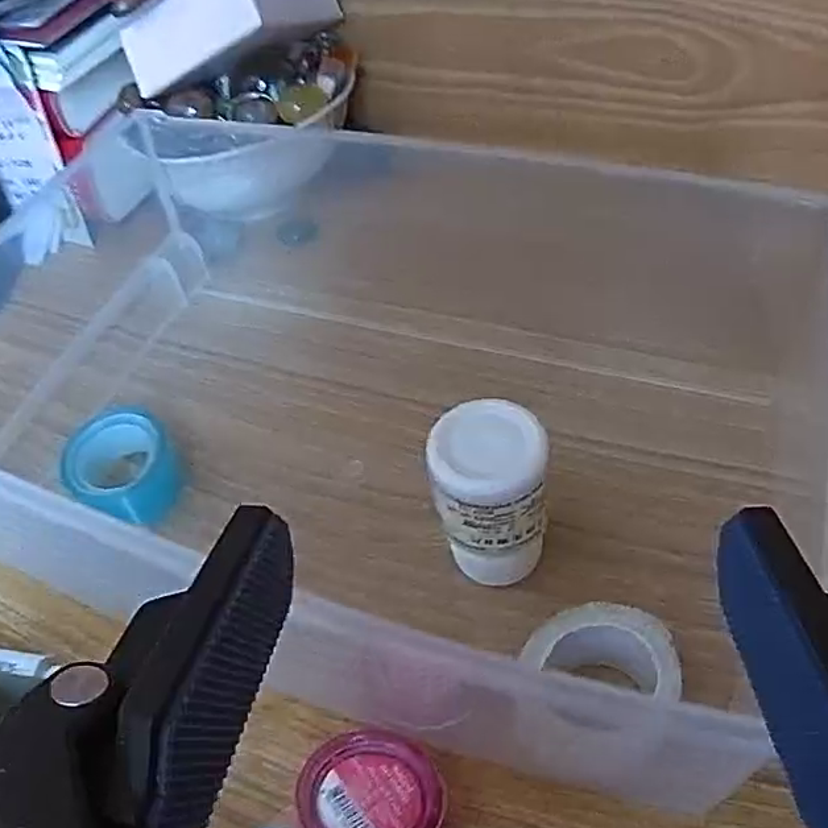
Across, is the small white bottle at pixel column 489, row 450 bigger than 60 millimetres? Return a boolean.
false
